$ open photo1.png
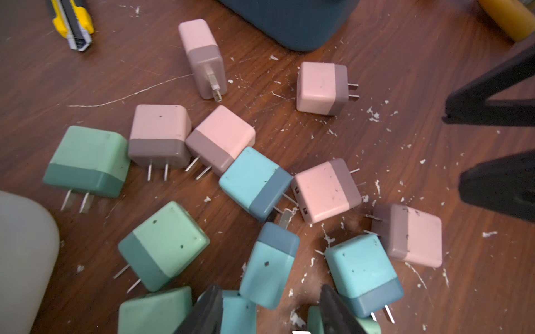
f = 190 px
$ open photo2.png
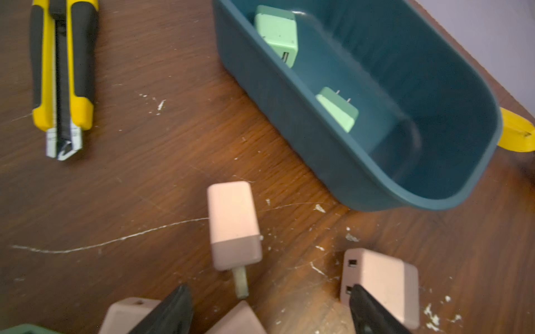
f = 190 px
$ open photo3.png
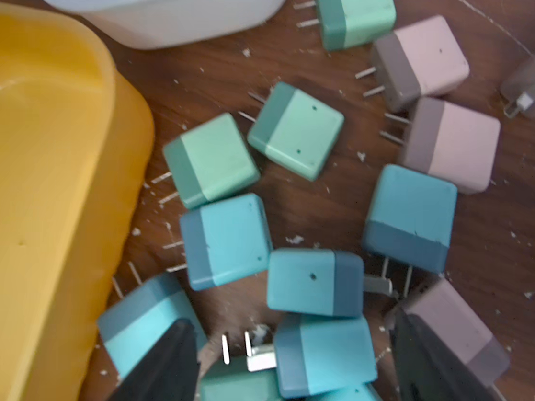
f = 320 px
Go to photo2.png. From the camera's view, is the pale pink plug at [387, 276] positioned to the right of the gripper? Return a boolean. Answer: true
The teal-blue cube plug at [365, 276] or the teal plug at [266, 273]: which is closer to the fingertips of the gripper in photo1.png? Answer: the teal plug
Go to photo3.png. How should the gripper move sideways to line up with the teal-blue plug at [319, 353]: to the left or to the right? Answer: right
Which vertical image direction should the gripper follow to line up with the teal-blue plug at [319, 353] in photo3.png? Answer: down
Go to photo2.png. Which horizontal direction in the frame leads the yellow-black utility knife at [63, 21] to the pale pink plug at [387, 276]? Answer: right
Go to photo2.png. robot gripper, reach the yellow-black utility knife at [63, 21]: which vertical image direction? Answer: up
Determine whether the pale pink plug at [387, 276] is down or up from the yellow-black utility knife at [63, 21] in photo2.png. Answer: down
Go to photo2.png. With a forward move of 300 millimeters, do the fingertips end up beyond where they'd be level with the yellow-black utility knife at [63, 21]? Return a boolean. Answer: true
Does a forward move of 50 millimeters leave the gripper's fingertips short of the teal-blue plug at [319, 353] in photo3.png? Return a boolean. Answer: false
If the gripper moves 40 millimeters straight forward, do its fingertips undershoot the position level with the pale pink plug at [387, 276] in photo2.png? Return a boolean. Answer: false
